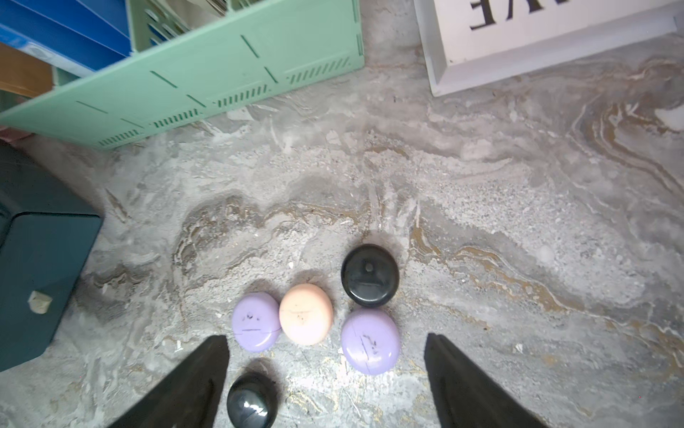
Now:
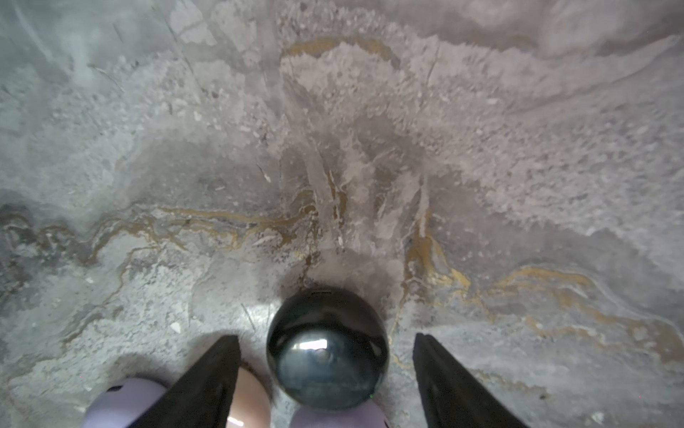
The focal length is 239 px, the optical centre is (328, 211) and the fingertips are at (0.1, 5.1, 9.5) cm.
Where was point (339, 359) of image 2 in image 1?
[377, 271]
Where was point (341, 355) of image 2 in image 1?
[378, 269]
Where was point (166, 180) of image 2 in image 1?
[308, 191]
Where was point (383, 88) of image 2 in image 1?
[402, 165]
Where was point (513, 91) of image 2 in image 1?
[452, 171]
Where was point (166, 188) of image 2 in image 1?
[307, 195]
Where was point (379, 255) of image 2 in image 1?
[397, 234]
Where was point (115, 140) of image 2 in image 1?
[291, 174]
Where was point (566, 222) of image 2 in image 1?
[481, 226]
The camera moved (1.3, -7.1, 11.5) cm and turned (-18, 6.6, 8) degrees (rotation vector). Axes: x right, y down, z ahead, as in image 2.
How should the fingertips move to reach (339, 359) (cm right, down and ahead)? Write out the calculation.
Match in image 1: (377, 271)
Lens distortion: small
With the camera's turn undone = (377, 271) rotated by (18, -6.6, -8) degrees = (350, 189)
Disparity in y = 189 - 359 = -170 px
Pixels from centre = 189 - 211 = -22 px
Depth = (focal length * move down - pixels from centre * move ahead) / disparity = (239 * (-7.1) - (-22) * 11.5) / (-170) = (-1696.9 - (-253)) / (-170) = -1443.9 / (-170) = 8.5 cm
Right of the camera: about 0.4 cm
Down from the camera: about 5.0 cm
Offset = (right, down, depth) - fingertips = (0.4, 5.0, 8.5) - (0.1, 5.1, 9.5) = (0.3, -0.1, -1.0) cm
Would the fingertips close on that exact spot? yes
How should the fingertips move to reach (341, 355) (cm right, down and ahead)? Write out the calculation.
Match in image 1: (378, 269)
Lens distortion: small
With the camera's turn undone = (378, 269) rotated by (18, -6.6, -8) degrees = (351, 187)
Disparity in y = 187 - 355 = -168 px
Pixels from centre = 187 - 211 = -24 px
Depth = (focal length * move down - pixels from centre * move ahead) / disparity = (239 * (-7.1) - (-24) * 11.5) / (-168) = (-1696.9 - (-276)) / (-168) = -1420.9 / (-168) = 8.5 cm
Right of the camera: about 0.5 cm
Down from the camera: about 4.8 cm
Offset = (right, down, depth) - fingertips = (0.5, 4.8, 8.5) - (0.1, 5.1, 9.5) = (0.4, -0.3, -1.0) cm
Would the fingertips close on that exact spot? yes
